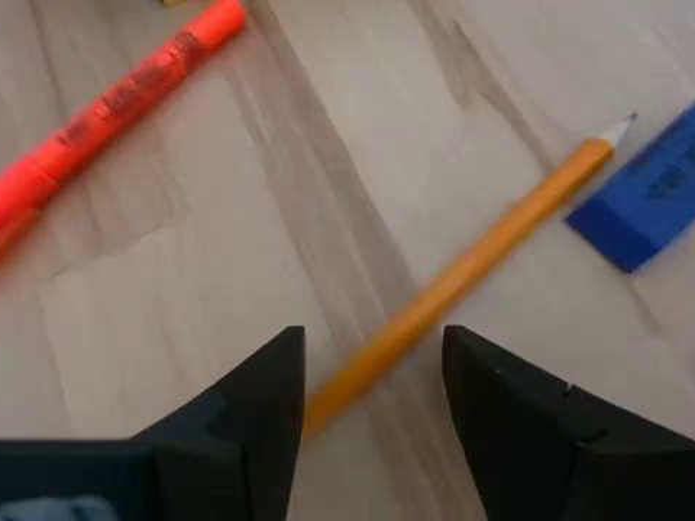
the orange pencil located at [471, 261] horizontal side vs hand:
right
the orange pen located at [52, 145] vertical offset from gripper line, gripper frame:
up: 40 millimetres
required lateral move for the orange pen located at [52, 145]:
left
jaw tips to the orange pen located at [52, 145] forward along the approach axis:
37 millimetres
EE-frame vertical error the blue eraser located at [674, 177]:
up: 35 millimetres
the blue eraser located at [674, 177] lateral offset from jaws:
right: 74 millimetres
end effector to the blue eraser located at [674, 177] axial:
17 millimetres
